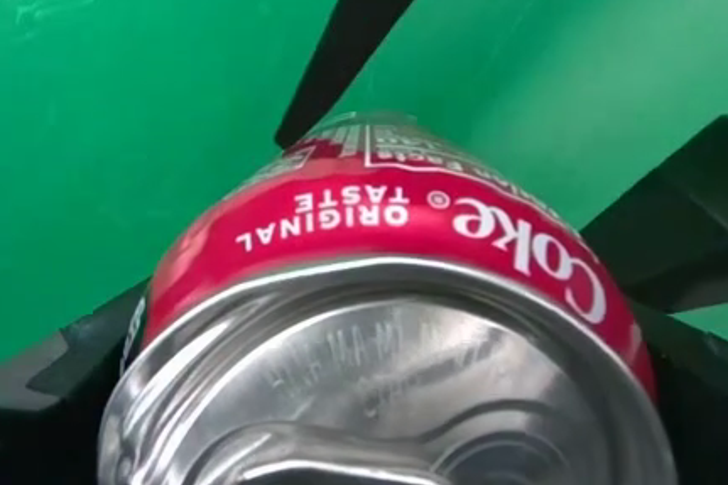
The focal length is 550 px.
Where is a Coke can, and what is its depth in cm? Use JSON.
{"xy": [394, 340], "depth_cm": 6.1}
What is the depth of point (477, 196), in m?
0.07
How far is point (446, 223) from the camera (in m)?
0.06
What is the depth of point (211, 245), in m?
0.07
